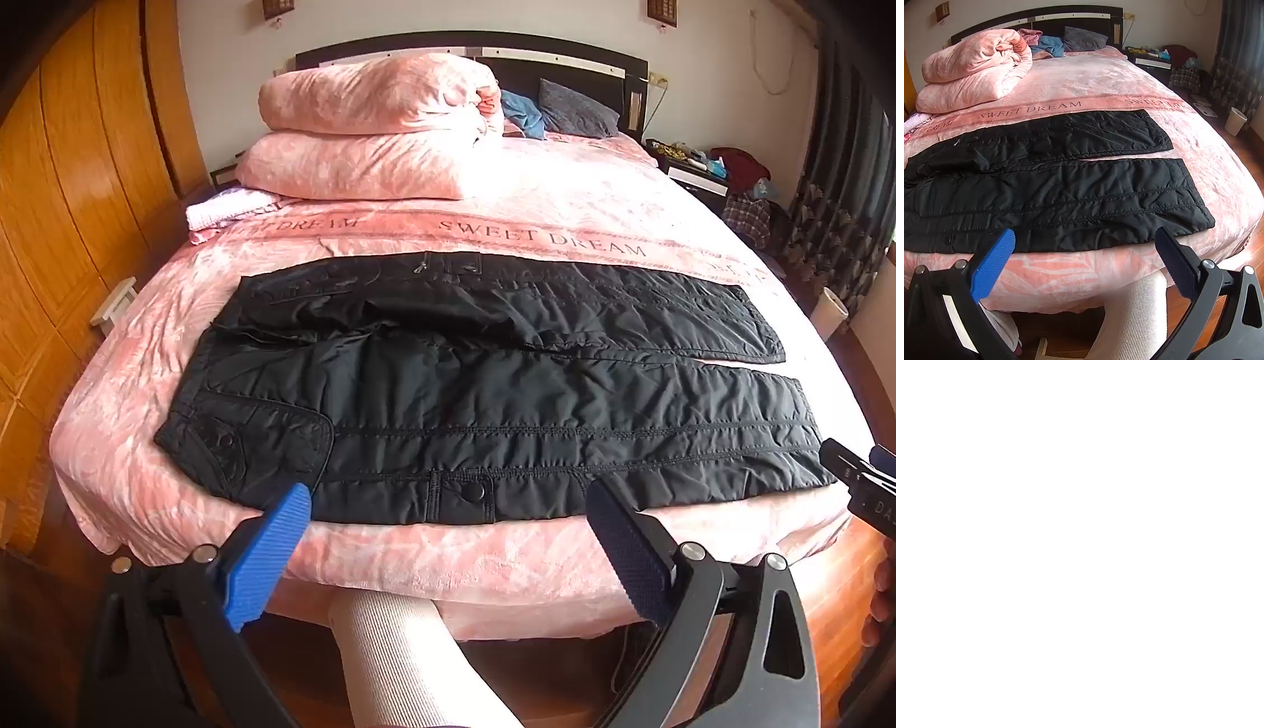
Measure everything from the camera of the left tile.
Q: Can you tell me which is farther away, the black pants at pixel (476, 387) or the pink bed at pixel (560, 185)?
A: pink bed
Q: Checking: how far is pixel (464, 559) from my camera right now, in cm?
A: 25.1
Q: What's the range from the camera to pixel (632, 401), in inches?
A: 13.5
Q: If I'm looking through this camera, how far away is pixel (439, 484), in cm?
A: 29.2
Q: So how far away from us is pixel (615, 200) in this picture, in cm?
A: 74.2
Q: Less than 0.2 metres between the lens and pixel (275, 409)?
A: No
